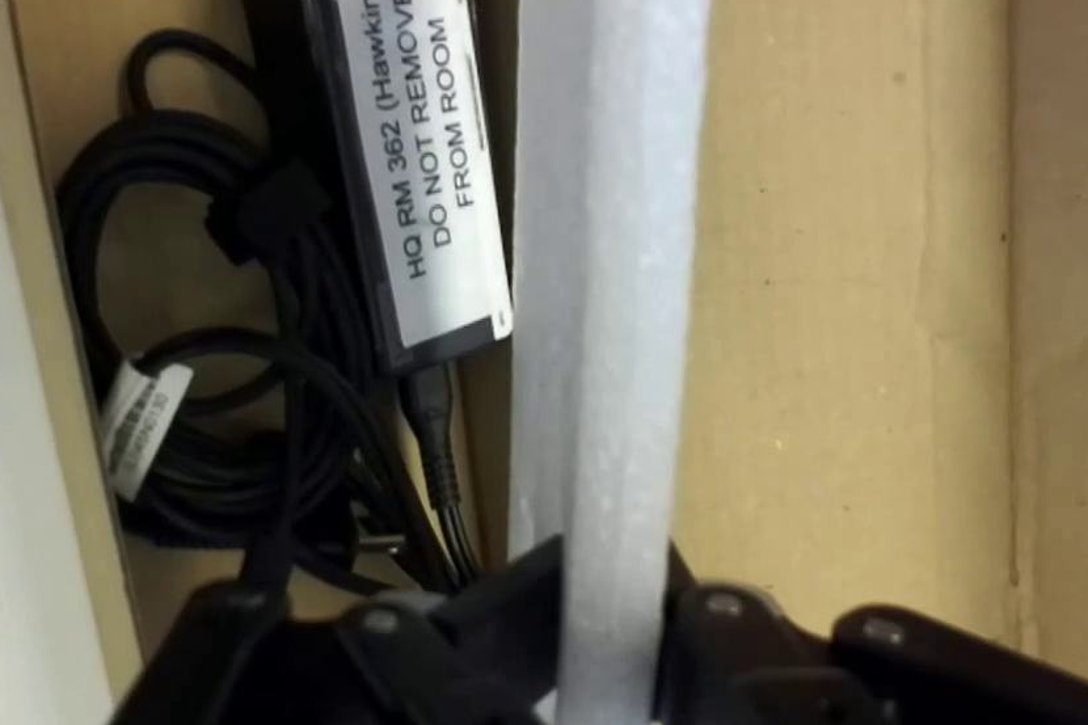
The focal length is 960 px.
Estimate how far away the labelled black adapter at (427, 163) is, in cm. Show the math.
True span ≈ 3.4 cm
Edges: (345, 178), (489, 152)
Apparent span = √((489 − 345)² + (178 − 152)²) = 146 px
Depth = focal length × true span / apparent span = 960 × 3.4 / 146 = 22.4 cm
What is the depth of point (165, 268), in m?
0.229
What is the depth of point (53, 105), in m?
0.214
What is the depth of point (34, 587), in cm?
22.0
